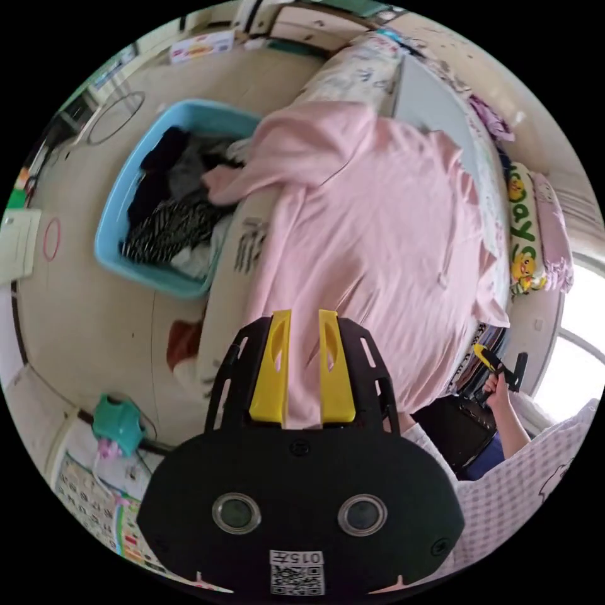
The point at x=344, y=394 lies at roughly 68 millimeters from the camera.
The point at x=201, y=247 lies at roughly 453 millimeters from the camera.
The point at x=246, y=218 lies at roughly 228 millimeters from the camera.
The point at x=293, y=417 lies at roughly 287 millimeters from the camera.
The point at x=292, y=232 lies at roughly 222 millimeters from the camera.
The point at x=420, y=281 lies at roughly 311 millimeters from the camera.
